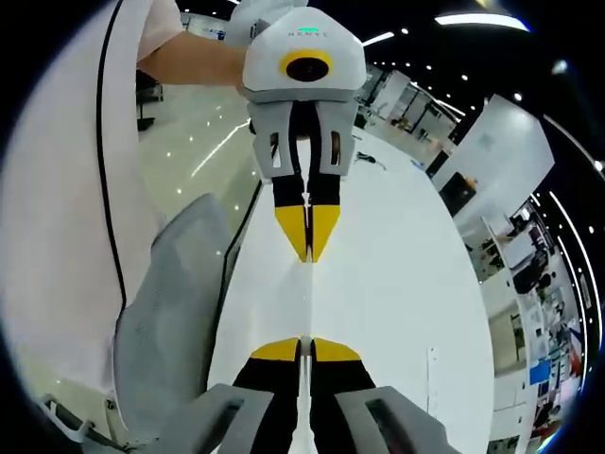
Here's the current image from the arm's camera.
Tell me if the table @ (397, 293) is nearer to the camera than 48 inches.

yes

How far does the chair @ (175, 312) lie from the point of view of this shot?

It's about 10.7 inches away.

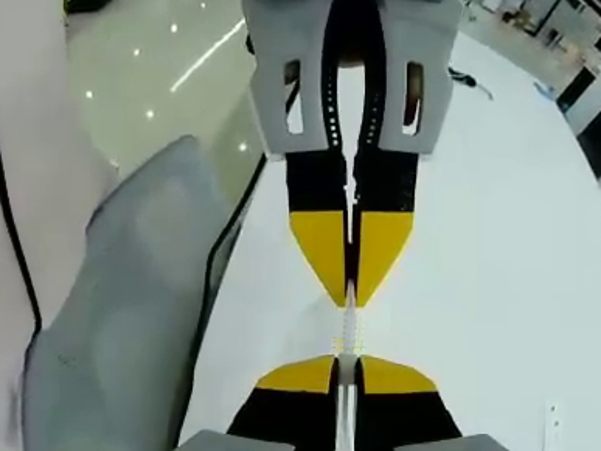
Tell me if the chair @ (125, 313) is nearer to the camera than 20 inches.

yes

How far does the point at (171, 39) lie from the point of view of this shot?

It's about 91.5 inches away.

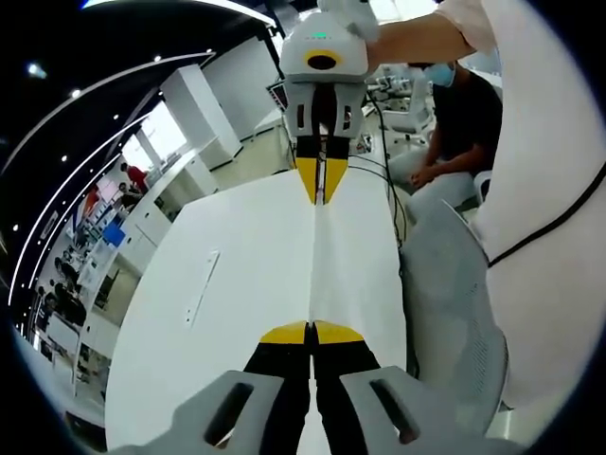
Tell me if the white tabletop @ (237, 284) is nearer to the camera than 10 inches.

no

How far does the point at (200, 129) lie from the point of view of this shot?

It's about 140.0 inches away.

